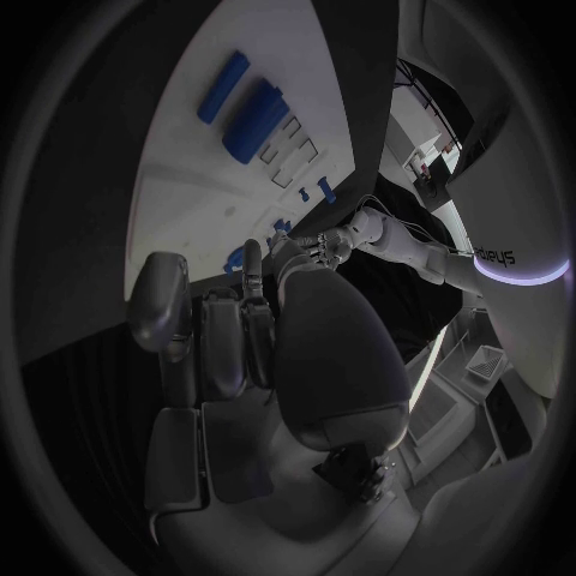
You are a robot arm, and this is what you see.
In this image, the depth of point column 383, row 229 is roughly 47.2 cm.
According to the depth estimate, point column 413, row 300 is 113.1 cm from the camera.
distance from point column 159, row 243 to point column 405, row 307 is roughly 152.5 cm
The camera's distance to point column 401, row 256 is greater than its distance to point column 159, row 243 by 31.9 cm.
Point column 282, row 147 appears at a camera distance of 16.2 cm.
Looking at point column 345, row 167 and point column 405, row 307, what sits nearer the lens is point column 345, row 167.
